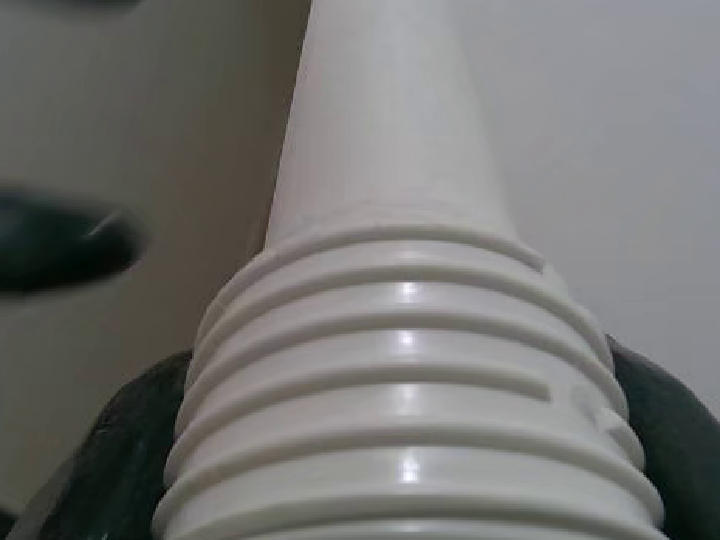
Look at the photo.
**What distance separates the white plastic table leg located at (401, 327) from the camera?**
Maybe 5.7 cm.

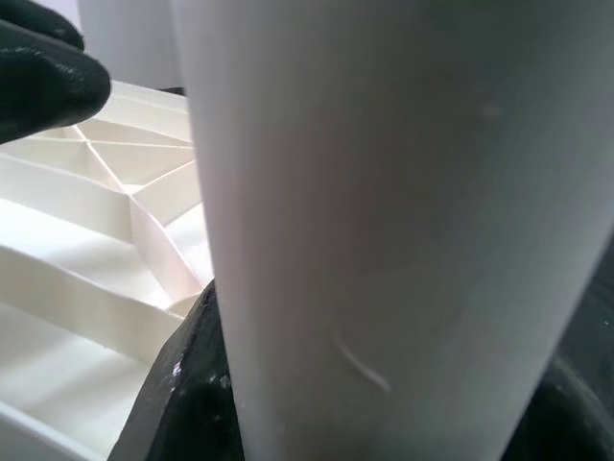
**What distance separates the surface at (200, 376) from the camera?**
Maybe 5.8 cm.

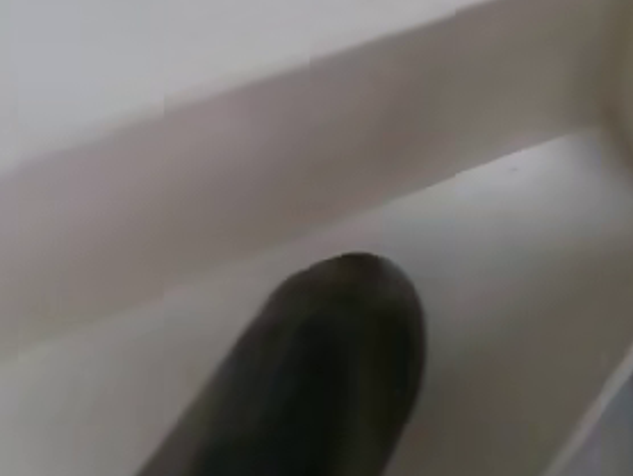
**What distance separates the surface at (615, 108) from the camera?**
Maybe 10.5 cm.

